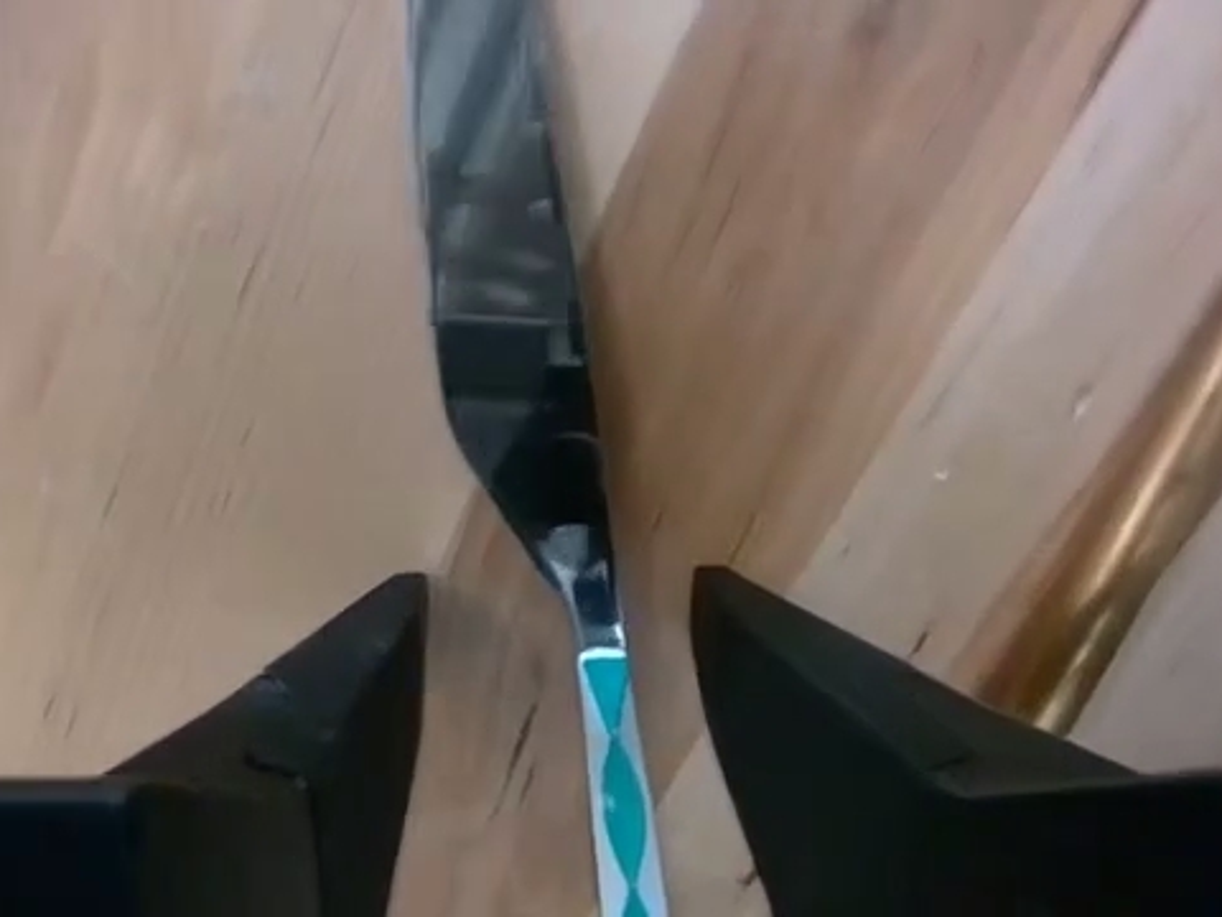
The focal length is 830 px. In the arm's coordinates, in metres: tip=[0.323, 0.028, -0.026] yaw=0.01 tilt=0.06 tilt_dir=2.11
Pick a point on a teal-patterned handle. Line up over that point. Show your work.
Teal-patterned handle: at (609, 765)
Going straight down, the gripper lands at: (567, 609)
Error right in the picture ≈ 0.004 m
Error up in the picture ≈ -0.014 m
Picture right, in the arm's axes = (cos(yaw), sin(yaw)) = (cos(0.01), sin(0.01)) = (1.000, 0.010)
Picture up, in the arm's axes = (-sin(yaw), cos(yaw)) = (-0.010, 1.000)
Move = error right · picture right + error up · picture up = 0.004 · (1.000, 0.010) + (-0.014) · (-0.010, 1.000) = (0.004, -0.014) m
Goal = tip + move = (0.323, 0.028) + (0.004, -0.014) = (0.327, 0.014) m
Distance to move = √(0.004² + (-0.014)²) = 0.015 m
Lined up already (within 0.02 m)? 0.015 < 0.02, so yes
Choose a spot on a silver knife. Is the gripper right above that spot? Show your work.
Silver knife: at (500, 281)
Going straight down, the gripper lands at: (567, 609)
Error right in the picture ≈ -0.009 m
Error up in the picture ≈ 0.044 m
Picture right, in the arm's axes = (cos(yaw), sin(yaw)) = (cos(0.01), sin(0.01)) = (1.000, 0.010)
Picture up, in the arm's axes = (-sin(yaw), cos(yaw)) = (-0.010, 1.000)
Move = error right · picture right + error up · picture up = -0.009 · (1.000, 0.010) + 0.044 · (-0.010, 1.000) = (-0.009, 0.044) m
Goal = tip + move = (0.323, 0.028) + (-0.009, 0.044) = (0.314, 0.072) m
Distance to move = √((-0.009)² + 0.044²) = 0.045 m
Lined up (within 0.02 m)? 0.045 ≥ 0.02, so no
